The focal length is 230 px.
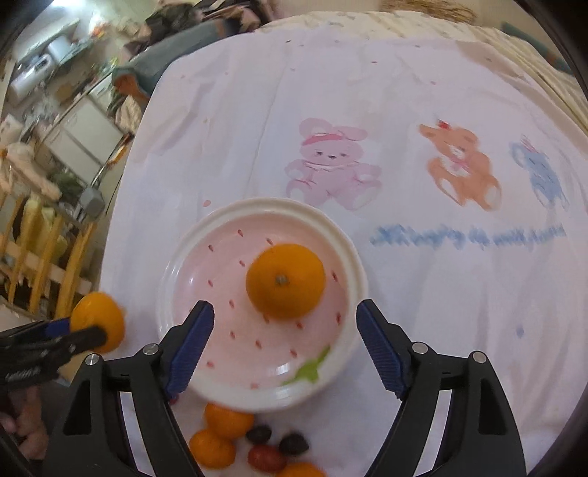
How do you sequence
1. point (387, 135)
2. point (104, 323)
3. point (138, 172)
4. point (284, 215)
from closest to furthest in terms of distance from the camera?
point (104, 323), point (284, 215), point (387, 135), point (138, 172)

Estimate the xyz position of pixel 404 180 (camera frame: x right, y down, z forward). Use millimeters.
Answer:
(126, -67, 209)

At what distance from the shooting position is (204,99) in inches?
14.11

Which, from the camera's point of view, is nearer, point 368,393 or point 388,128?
point 368,393

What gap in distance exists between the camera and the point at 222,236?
0.780ft

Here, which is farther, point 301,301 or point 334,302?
point 334,302

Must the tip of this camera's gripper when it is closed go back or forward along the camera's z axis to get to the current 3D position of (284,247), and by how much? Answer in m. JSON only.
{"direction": "forward", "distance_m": 0.047}

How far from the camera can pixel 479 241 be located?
159mm

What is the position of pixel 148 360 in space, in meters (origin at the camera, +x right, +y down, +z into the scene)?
(-0.051, 0.044, 0.065)

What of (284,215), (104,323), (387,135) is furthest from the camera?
(387,135)

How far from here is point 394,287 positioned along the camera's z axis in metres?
0.17

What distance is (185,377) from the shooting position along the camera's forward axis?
0.242 feet

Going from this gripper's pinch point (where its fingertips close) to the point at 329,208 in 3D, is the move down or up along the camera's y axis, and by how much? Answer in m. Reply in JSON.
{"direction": "up", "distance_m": 0.072}

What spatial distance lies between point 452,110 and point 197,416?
0.51 metres

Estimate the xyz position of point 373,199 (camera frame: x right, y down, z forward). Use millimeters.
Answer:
(89, -45, 212)

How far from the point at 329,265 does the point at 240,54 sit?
578 mm

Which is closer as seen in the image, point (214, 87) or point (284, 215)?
point (284, 215)

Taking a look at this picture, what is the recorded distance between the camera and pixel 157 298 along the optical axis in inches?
8.70

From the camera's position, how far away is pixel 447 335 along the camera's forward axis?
13.8 centimetres

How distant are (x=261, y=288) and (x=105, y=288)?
9.46 inches

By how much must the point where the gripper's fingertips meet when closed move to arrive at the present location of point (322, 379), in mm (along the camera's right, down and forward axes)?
(26, 62, 13)

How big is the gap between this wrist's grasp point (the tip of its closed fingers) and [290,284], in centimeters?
2.9

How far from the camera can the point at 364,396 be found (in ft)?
0.46

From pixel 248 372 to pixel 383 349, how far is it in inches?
5.44

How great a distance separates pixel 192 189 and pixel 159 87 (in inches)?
11.03

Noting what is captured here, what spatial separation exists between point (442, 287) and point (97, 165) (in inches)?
107.17

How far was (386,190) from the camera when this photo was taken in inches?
8.33
